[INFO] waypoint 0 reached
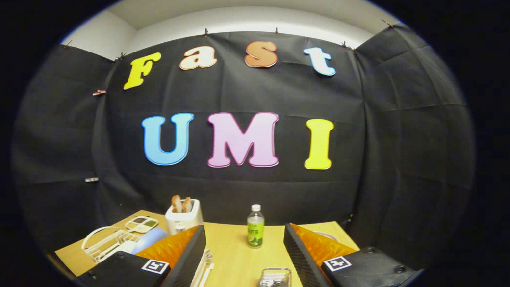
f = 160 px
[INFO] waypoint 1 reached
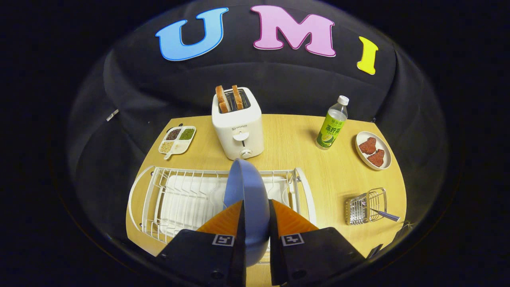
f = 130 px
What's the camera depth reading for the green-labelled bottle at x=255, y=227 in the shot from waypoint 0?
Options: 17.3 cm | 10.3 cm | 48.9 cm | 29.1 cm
48.9 cm
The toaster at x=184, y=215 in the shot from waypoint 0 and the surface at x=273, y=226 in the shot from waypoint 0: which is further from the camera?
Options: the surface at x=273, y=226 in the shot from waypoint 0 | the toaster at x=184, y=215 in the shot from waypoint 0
the surface at x=273, y=226 in the shot from waypoint 0
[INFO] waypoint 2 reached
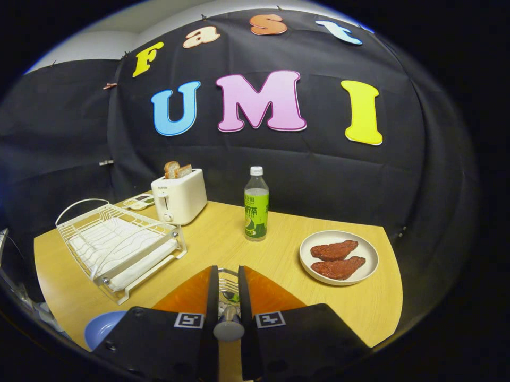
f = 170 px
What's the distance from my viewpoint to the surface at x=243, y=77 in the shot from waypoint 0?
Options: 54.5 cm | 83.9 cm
83.9 cm
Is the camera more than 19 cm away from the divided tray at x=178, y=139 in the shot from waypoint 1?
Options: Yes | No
Yes
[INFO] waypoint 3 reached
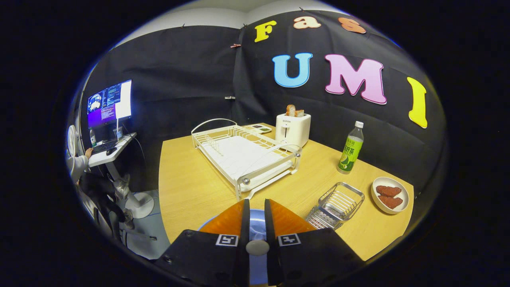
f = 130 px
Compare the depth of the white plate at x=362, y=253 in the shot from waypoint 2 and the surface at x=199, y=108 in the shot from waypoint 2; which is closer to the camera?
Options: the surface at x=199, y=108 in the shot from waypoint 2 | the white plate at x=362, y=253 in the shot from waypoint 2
the white plate at x=362, y=253 in the shot from waypoint 2
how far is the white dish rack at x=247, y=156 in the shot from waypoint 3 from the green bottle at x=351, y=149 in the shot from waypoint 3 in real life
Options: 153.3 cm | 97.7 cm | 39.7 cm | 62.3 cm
39.7 cm
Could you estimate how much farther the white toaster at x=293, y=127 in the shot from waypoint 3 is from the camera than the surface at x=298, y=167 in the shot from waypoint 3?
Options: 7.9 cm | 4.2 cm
7.9 cm
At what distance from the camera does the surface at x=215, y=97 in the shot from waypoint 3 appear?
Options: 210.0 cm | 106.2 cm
106.2 cm
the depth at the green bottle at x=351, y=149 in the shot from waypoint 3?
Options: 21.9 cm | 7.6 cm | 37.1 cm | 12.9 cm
37.1 cm
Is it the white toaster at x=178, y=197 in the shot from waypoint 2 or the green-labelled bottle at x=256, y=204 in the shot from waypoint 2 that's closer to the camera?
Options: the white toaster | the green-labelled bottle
the green-labelled bottle
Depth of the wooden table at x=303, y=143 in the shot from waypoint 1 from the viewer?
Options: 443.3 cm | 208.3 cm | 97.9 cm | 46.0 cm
46.0 cm
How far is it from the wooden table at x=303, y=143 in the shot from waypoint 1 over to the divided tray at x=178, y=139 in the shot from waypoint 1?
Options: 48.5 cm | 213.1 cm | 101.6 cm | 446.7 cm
48.5 cm
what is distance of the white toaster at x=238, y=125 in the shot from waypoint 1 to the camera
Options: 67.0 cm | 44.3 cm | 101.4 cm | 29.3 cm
29.3 cm
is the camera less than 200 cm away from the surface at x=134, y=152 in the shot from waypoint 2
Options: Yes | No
Yes
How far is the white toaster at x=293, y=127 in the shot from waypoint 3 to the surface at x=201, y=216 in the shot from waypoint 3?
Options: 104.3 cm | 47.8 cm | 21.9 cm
47.8 cm
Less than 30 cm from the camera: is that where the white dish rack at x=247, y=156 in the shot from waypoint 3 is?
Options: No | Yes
No
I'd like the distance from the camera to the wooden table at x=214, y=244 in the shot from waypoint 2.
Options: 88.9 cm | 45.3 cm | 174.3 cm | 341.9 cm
45.3 cm
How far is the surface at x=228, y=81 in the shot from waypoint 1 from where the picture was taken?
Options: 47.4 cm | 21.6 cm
47.4 cm
